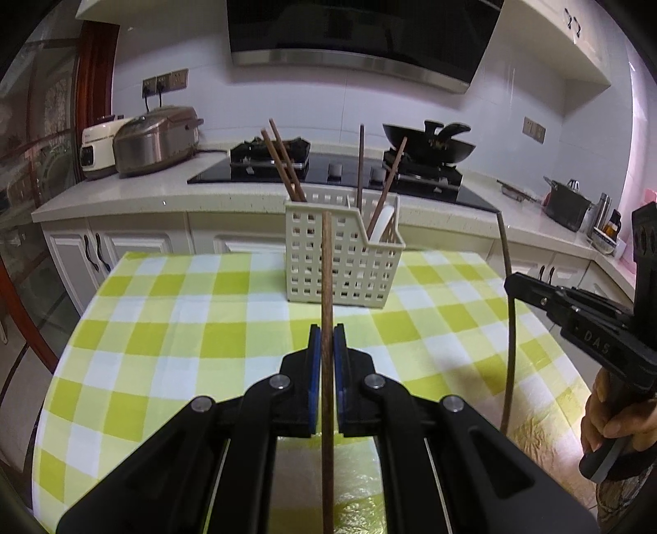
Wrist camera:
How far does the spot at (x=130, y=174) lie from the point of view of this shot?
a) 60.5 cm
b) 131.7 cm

a

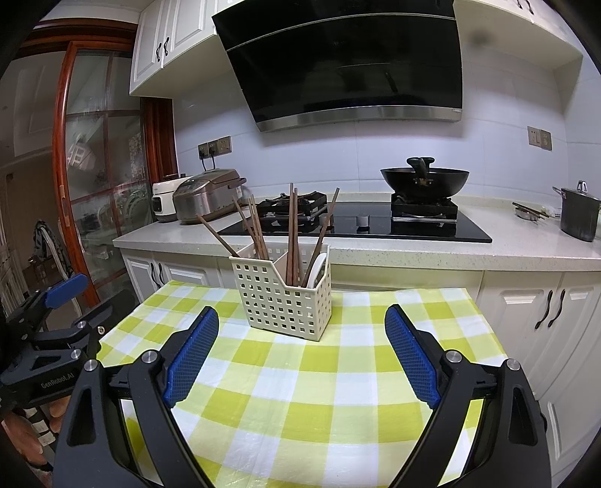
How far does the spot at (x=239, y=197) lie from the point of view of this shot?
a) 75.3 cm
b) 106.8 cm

b

